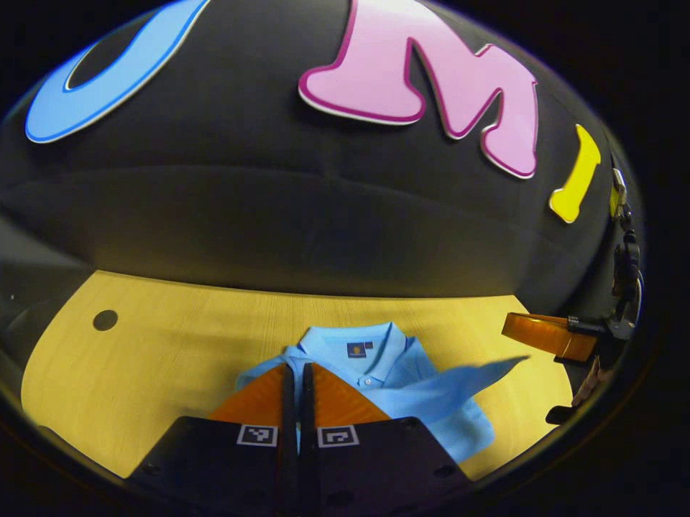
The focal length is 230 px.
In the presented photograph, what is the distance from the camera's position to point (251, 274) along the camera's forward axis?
0.317 m

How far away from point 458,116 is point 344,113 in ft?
0.400

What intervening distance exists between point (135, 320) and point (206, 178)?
11.06 inches

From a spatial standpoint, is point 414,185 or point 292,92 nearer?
point 292,92

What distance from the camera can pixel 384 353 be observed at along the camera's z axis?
0.321m

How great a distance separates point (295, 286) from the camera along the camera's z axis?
35.5 centimetres

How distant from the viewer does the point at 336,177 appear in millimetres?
213

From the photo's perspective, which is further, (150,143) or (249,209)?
(249,209)

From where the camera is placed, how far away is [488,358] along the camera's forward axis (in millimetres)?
326

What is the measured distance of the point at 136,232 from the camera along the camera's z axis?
0.211 meters

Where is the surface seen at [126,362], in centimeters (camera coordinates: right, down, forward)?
(-28.3, 16.1, 17.2)

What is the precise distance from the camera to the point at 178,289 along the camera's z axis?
32.6 centimetres

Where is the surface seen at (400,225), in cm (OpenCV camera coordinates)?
(6.8, -4.5, 27.6)

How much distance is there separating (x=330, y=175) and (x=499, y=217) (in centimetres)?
26.6

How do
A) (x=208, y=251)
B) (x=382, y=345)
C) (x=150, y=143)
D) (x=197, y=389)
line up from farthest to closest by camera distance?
(x=382, y=345), (x=208, y=251), (x=197, y=389), (x=150, y=143)

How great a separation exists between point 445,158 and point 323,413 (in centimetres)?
26.5

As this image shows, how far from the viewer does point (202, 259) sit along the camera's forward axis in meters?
0.276

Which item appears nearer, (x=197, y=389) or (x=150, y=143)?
(x=150, y=143)

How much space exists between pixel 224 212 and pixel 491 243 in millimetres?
393

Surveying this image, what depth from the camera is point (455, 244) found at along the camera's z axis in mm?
318

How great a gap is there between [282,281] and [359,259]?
12.2cm

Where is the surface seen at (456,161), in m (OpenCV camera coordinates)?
(0.128, -0.120, 0.216)

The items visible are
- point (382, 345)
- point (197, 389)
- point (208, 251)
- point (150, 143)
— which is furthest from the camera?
point (382, 345)
